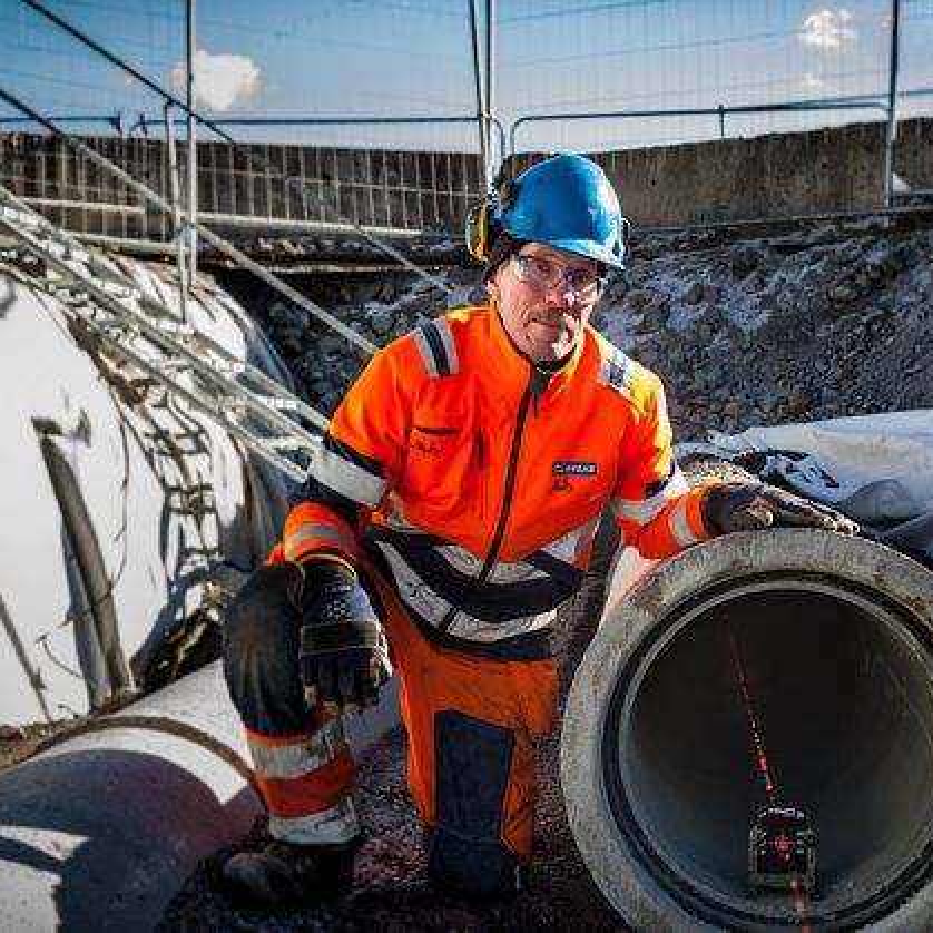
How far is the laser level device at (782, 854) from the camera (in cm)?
260.9
